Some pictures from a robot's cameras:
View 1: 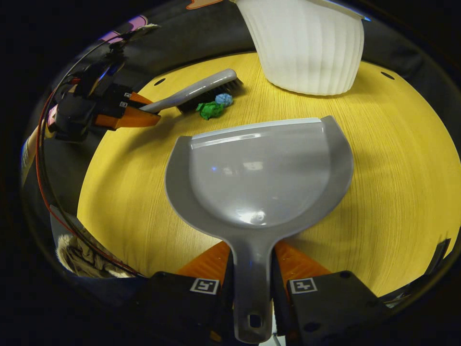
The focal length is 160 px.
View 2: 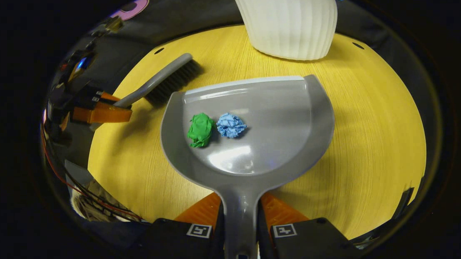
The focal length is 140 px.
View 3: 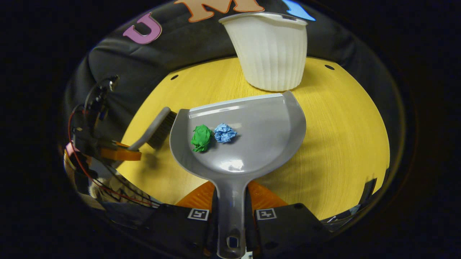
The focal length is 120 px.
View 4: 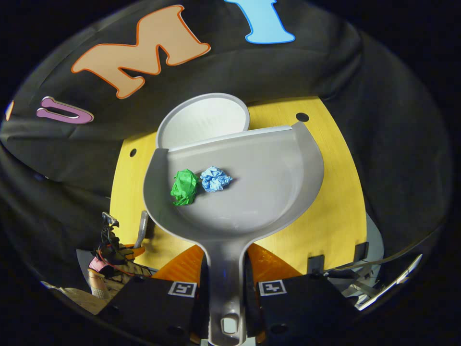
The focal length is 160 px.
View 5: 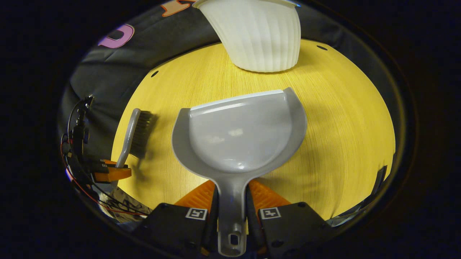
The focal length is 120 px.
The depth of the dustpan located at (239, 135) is 7.0 inches.
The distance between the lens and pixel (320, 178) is 5.0 inches.
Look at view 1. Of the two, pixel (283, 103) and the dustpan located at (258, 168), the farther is pixel (283, 103).
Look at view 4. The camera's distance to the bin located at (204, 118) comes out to 15.9 inches.
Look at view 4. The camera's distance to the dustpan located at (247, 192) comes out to 6.8 inches.
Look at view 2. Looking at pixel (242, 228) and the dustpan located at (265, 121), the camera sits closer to pixel (242, 228).
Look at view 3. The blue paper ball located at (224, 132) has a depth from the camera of 7.3 inches.
